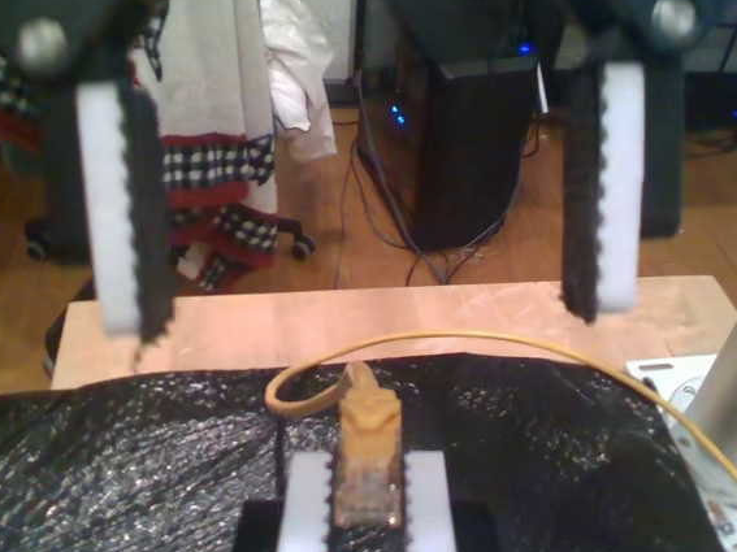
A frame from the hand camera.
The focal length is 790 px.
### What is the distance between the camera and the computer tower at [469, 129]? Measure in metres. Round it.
about 1.65 m

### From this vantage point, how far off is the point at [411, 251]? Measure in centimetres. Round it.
about 189 cm

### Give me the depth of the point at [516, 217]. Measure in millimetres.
about 2006 mm

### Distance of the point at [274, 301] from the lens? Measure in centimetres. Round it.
about 70 cm

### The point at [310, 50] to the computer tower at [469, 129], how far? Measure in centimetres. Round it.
about 42 cm

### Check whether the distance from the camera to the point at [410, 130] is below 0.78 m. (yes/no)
no

